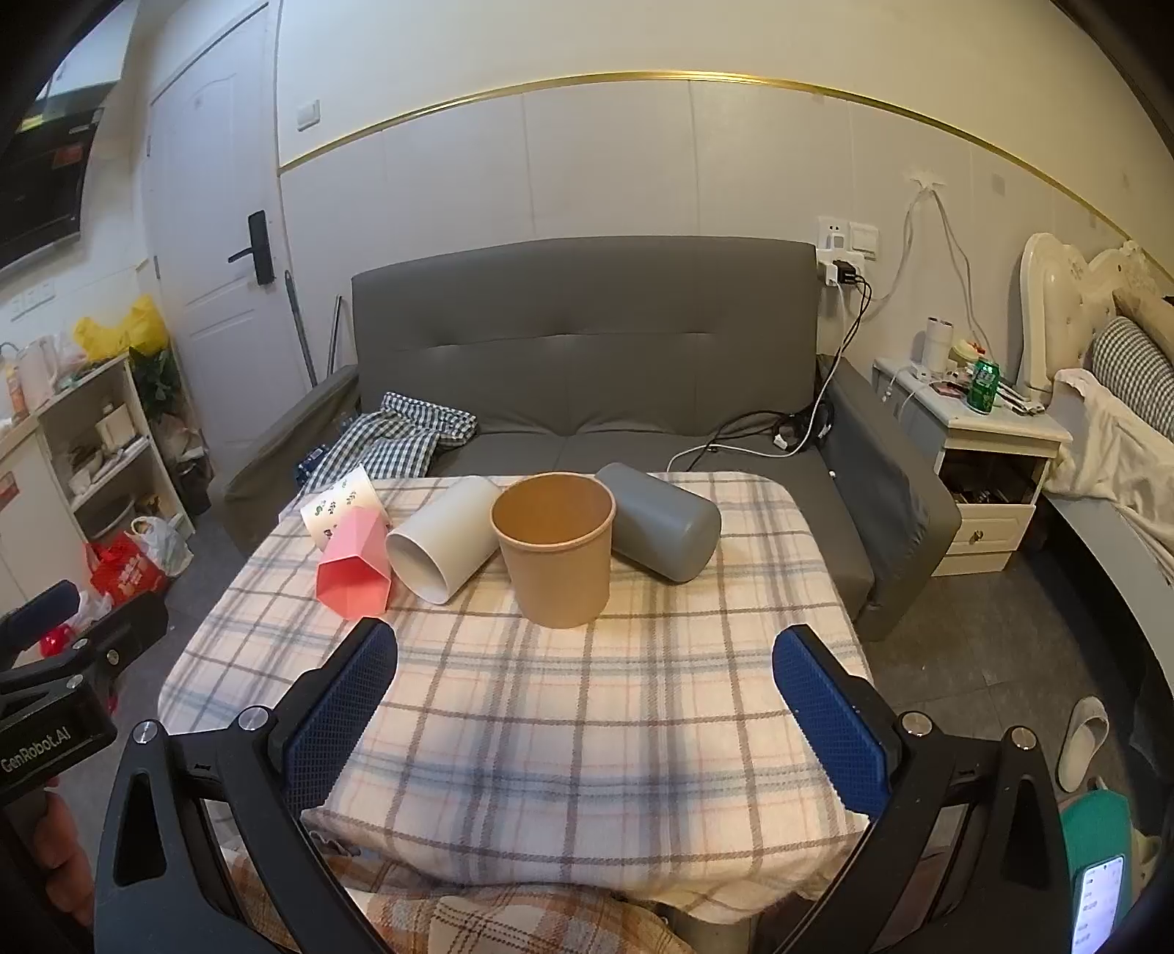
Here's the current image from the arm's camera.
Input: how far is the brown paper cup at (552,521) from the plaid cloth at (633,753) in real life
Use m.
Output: 0.185
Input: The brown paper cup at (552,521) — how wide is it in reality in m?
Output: 0.071
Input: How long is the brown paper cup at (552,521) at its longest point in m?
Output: 0.116
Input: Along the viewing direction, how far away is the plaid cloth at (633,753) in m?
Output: 0.235
